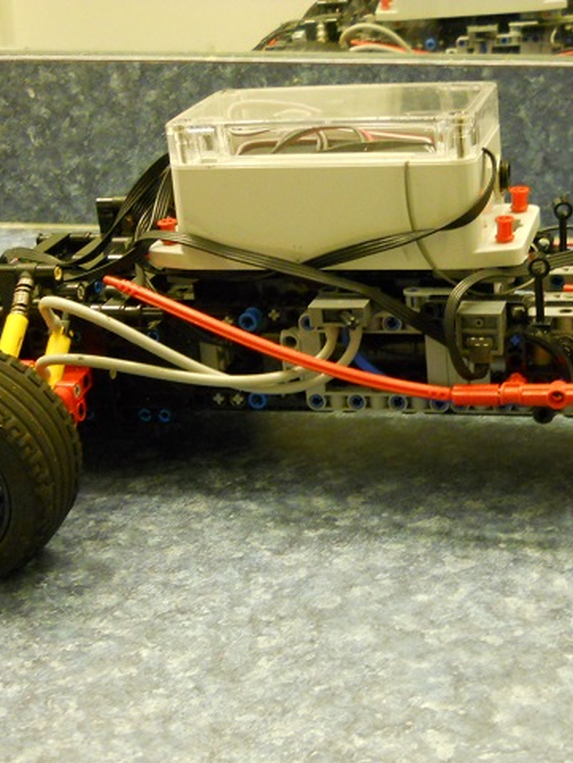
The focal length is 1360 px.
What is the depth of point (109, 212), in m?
0.523
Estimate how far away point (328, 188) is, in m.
0.499
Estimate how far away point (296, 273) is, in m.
0.499
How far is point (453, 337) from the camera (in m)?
0.485
